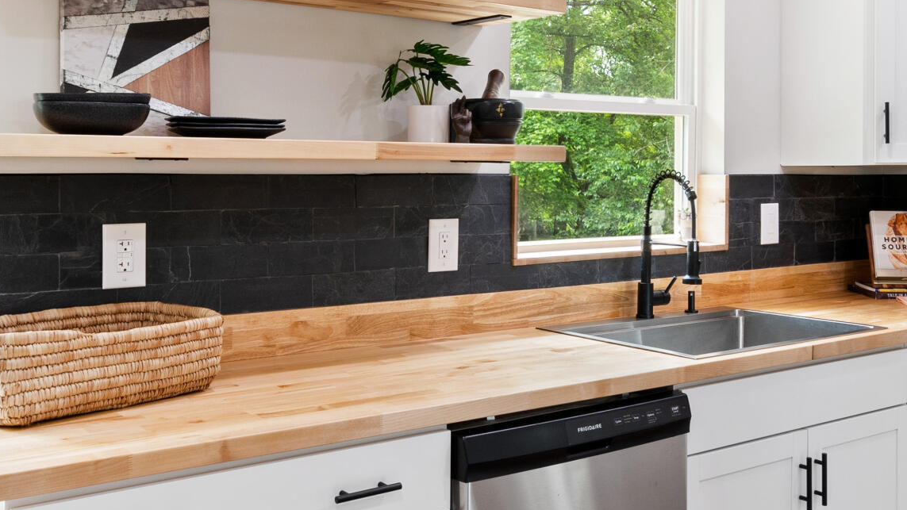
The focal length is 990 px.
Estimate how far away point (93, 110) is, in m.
1.815
